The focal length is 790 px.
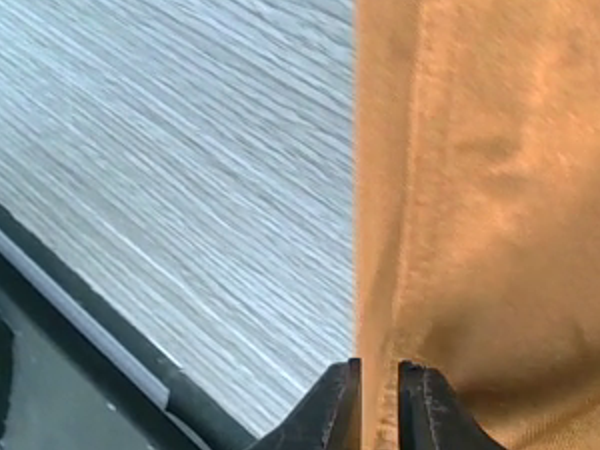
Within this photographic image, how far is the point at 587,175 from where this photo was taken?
0.404 feet

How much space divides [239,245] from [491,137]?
3.61 inches

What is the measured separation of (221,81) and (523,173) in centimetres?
9.0

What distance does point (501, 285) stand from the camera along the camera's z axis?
0.14 meters

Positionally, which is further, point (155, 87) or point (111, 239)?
point (111, 239)

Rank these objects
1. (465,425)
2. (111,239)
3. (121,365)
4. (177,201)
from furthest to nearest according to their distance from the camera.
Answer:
(121,365)
(111,239)
(177,201)
(465,425)

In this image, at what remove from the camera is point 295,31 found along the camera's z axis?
0.17m

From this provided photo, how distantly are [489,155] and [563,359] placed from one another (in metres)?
0.04

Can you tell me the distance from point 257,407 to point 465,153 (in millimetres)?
115

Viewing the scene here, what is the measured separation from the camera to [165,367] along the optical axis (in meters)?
0.28

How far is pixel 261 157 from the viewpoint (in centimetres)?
19.3

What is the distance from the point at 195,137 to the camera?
8.22 inches

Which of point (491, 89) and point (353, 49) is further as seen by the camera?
point (353, 49)

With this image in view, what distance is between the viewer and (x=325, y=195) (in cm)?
18.1

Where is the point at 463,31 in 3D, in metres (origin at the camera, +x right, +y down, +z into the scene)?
(0.028, -0.032, 0.132)

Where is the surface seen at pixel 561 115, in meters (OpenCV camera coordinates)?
(0.042, -0.018, 0.125)

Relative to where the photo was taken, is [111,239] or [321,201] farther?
[111,239]

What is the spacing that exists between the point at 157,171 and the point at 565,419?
13.2 cm

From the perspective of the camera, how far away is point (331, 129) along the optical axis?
0.17 m

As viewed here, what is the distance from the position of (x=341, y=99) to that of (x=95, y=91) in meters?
0.09

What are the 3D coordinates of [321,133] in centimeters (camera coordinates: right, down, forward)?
(0.5, -2.0, 17.7)

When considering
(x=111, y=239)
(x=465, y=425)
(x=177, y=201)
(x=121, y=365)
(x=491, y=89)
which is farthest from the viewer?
(x=121, y=365)

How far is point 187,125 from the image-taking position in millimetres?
210
